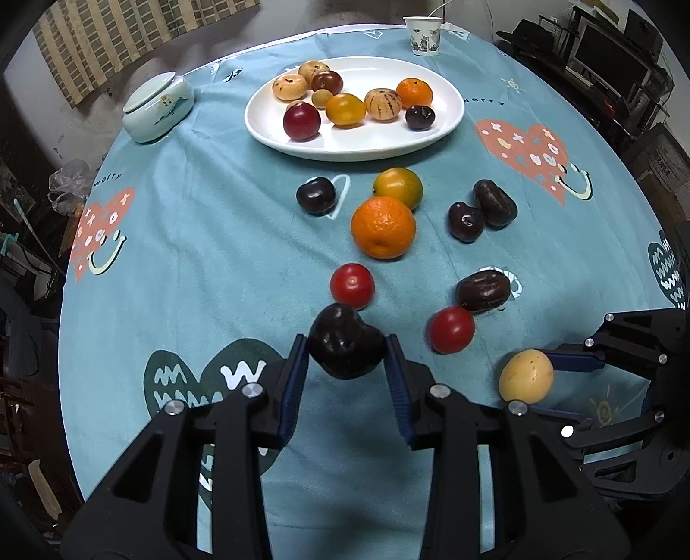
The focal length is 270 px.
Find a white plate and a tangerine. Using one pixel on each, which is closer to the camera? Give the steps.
White plate: pixel (374, 70), depth ~ 30.2 cm
Tangerine: pixel (382, 226), depth ~ 17.1 cm
Comparison: 17.1 < 30.2
Answer: tangerine
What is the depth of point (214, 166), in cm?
25.2
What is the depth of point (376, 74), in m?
0.302
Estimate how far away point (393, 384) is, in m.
0.096
